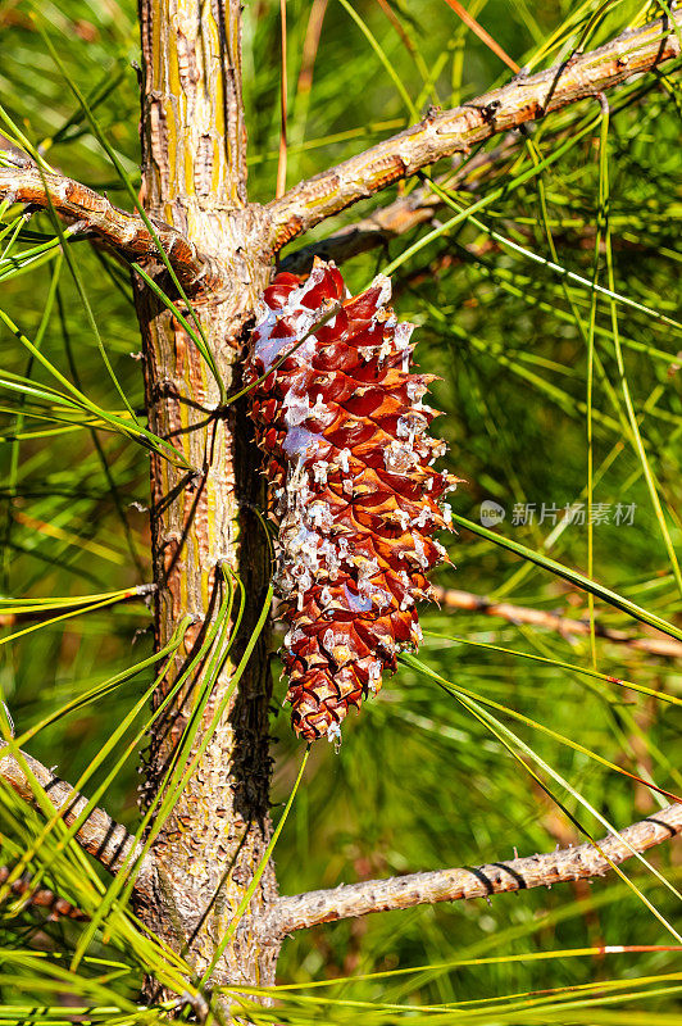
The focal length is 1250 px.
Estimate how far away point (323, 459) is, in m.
0.35
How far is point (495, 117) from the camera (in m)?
0.40
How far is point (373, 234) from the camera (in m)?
0.46
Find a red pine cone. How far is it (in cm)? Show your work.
Position in the image: (346, 487)
Opposite edges: (331, 264), (339, 738)
Size in the image = sqrt((339 - 331)**2 + (738 - 264)**2) = 474 px
True size ~ 13.5 cm
Distance from the camera = focal length * true size / size in the image = 1250 * 13.5 / 474 = 35.6 cm
